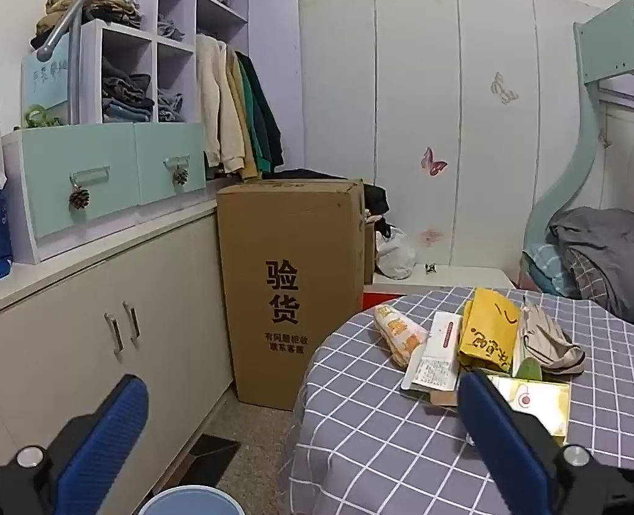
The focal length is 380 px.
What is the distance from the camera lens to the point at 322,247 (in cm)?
115.4

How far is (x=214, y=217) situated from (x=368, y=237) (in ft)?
2.055

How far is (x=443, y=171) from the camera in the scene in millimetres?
1676

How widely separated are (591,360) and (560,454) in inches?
19.09

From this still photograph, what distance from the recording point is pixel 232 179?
4.820 feet

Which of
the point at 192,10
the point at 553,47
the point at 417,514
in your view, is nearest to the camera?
the point at 417,514

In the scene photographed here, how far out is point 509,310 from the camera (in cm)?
38.6

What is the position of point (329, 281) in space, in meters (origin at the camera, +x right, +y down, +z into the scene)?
(0.040, 0.074, 1.185)

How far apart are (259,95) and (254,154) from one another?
0.311 m

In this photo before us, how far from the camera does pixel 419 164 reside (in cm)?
169.2

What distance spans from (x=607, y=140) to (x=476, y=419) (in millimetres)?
2023

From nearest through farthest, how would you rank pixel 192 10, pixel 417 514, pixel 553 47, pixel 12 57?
pixel 417 514 → pixel 12 57 → pixel 192 10 → pixel 553 47

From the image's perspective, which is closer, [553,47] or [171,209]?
[171,209]

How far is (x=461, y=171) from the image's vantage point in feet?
5.424

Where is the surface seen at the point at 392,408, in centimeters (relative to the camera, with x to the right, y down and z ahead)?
(7.9, 15.5, 36.5)

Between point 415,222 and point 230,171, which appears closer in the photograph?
point 230,171

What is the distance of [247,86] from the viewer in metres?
1.367

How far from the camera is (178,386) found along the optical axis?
3.436 ft

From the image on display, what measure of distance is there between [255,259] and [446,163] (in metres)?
1.024

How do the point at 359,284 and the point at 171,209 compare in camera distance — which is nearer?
the point at 171,209

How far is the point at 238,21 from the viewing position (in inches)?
60.61

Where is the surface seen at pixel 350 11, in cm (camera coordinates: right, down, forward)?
(17.2, -118.1, 153.3)

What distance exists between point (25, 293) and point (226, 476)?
845 millimetres
